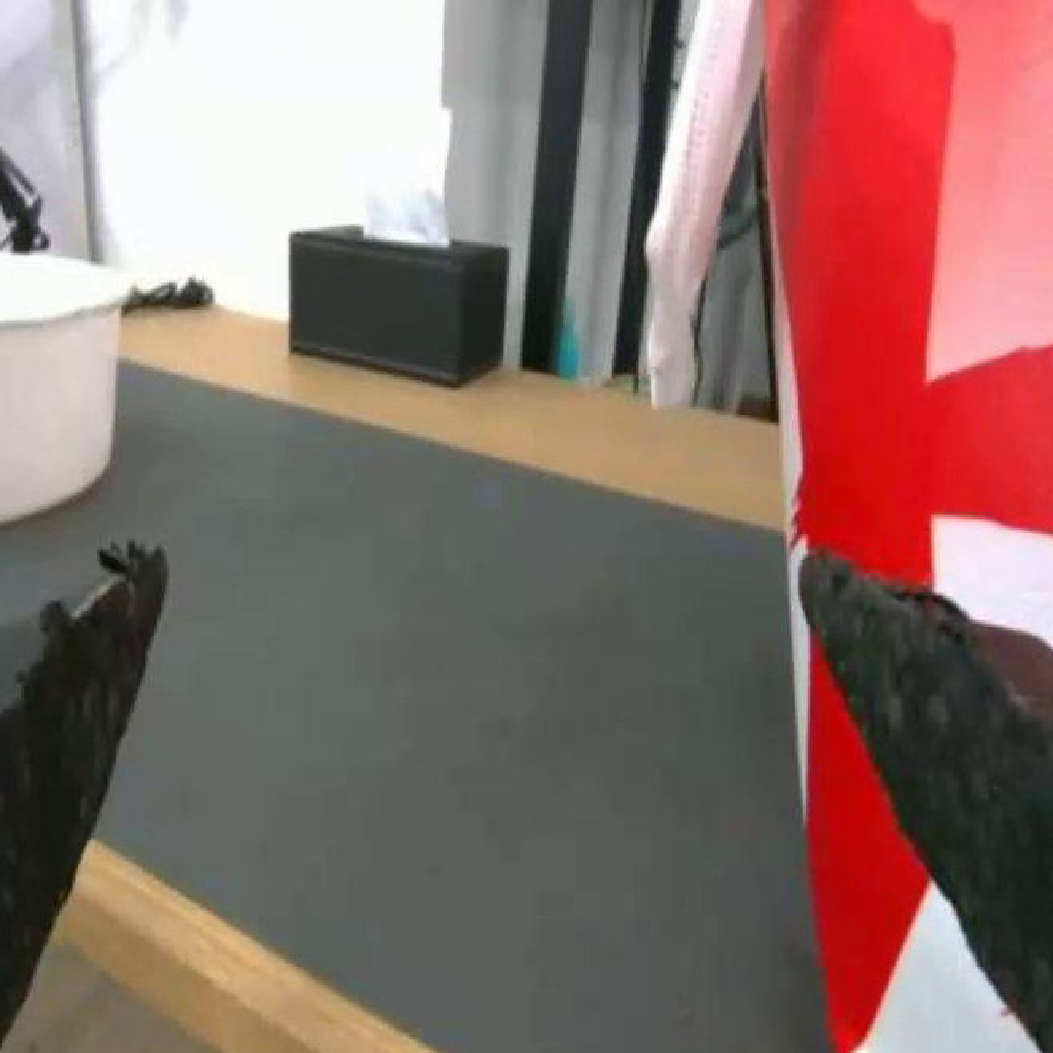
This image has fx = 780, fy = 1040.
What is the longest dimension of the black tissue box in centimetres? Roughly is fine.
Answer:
23 cm
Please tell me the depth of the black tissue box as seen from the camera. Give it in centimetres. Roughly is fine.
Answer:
76 cm
